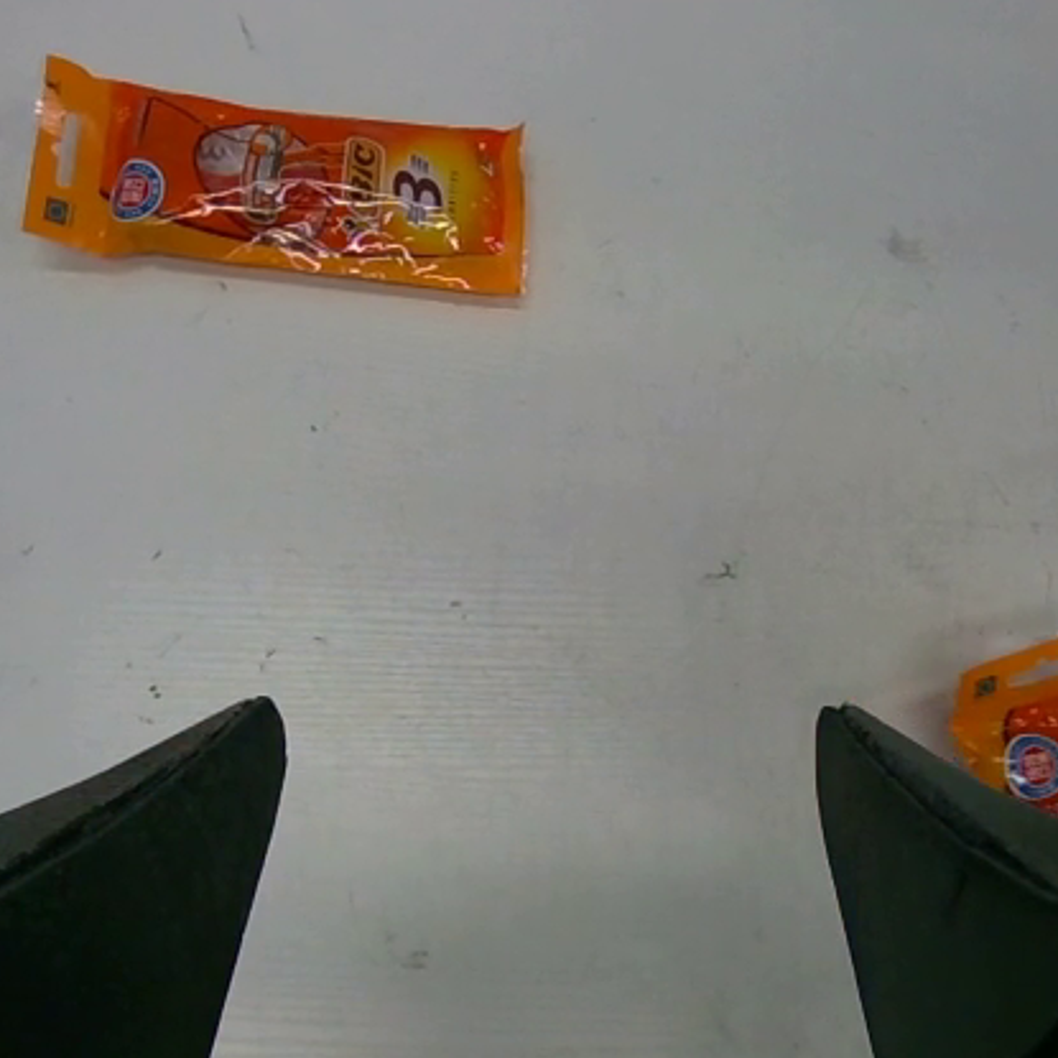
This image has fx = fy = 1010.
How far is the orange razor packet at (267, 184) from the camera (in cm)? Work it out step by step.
Actual size ≈ 18.3 cm
Endpoints: (37, 149), (524, 224)
Apparent size = √((524 − 37)² + (224 − 149)²) = 493 px
Depth = focal length × actual size ÷ apparent size = 1010 × 18.3 ÷ 493 = 37.5 cm
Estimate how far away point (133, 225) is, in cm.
37.5
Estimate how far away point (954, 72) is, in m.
0.460
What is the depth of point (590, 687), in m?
0.385
